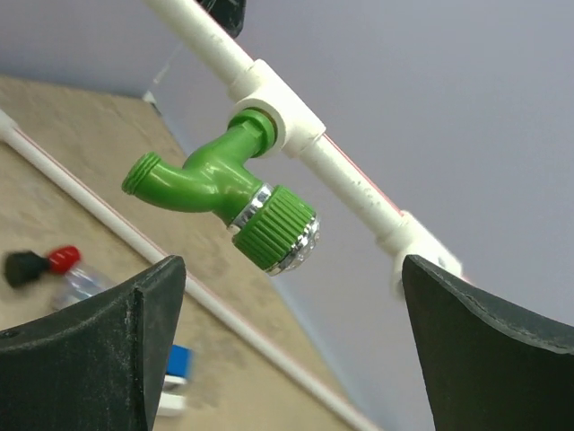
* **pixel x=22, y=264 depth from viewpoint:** 0.436 meters.
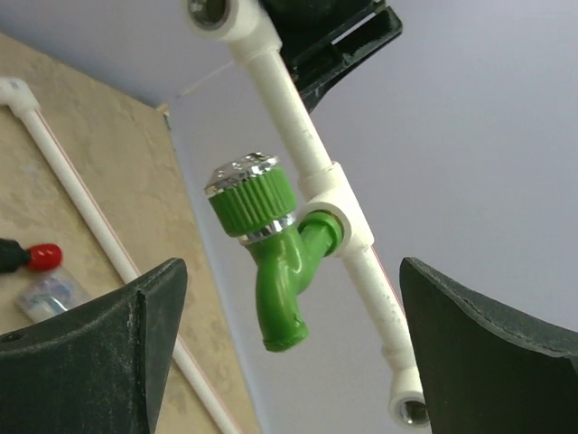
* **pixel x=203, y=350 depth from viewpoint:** 0.683 meters.
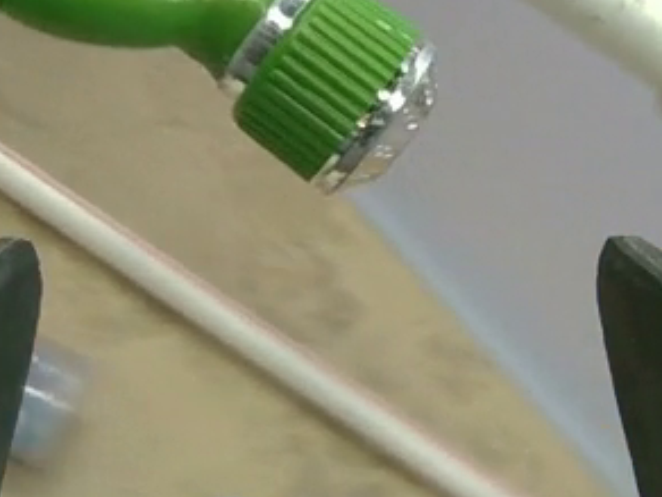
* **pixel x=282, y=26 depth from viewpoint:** 0.192 meters.
